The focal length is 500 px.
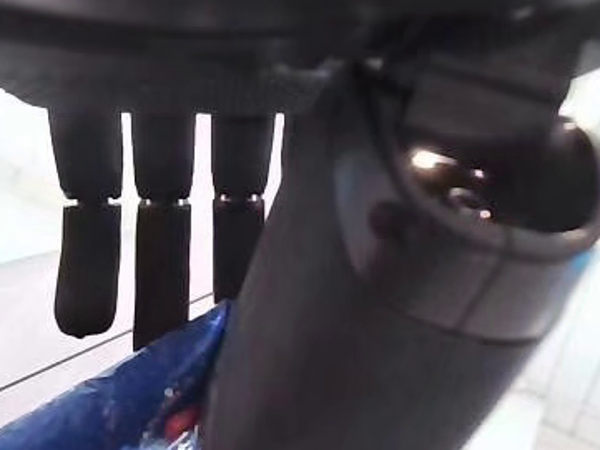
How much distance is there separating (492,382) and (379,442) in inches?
0.63

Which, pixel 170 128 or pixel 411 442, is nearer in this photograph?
pixel 411 442

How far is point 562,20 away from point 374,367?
0.041 metres

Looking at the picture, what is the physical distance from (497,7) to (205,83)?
0.102 ft

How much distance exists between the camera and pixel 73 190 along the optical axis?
0.128m

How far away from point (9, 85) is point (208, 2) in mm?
32

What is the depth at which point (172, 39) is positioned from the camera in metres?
0.050

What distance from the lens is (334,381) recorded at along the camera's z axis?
6.4 cm

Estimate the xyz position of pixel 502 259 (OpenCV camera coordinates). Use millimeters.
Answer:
(20, 3, 54)

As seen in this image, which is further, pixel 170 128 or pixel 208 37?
pixel 170 128

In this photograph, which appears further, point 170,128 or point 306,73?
point 170,128

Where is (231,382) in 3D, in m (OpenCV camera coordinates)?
(-0.011, 0.025, 0.078)

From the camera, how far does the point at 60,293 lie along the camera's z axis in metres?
0.129

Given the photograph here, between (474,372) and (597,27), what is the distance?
3.8 cm

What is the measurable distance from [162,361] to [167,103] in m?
0.056

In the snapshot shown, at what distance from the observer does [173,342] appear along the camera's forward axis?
10.3 centimetres

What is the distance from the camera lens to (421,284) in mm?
56

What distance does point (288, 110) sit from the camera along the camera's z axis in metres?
0.067

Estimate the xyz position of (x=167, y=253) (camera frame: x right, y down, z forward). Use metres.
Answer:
(-0.036, 0.008, 0.134)

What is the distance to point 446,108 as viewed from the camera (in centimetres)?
5.5

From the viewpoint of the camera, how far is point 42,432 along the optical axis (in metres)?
0.083
